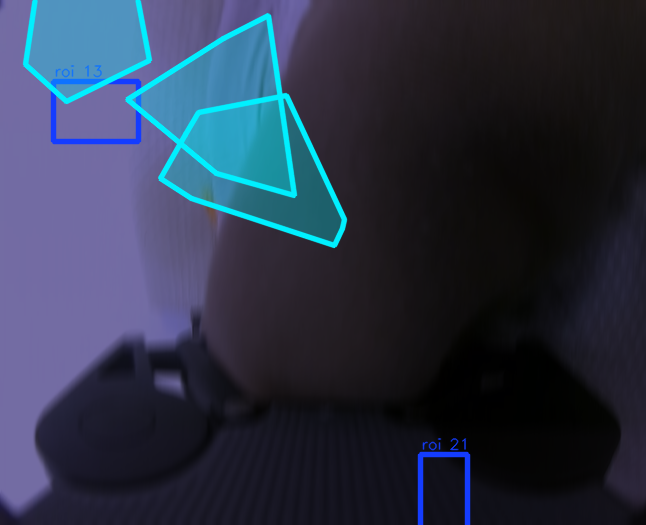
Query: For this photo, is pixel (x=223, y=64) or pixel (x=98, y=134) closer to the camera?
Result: Pixel (x=223, y=64).
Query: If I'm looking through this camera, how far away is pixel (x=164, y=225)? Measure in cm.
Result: 116.2 centimetres.
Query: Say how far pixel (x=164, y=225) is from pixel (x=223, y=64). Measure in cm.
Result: 74.9 centimetres.
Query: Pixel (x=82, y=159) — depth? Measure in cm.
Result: 98.1 centimetres.
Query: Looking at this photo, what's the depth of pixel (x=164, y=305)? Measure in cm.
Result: 133.4 centimetres.
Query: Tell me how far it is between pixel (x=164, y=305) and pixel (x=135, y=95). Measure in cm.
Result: 99.3 centimetres.
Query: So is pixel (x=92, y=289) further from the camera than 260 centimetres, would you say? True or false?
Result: False.
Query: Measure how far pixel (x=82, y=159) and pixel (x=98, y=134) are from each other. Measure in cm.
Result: 14.6 centimetres.
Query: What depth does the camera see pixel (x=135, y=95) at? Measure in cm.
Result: 90.7 centimetres.
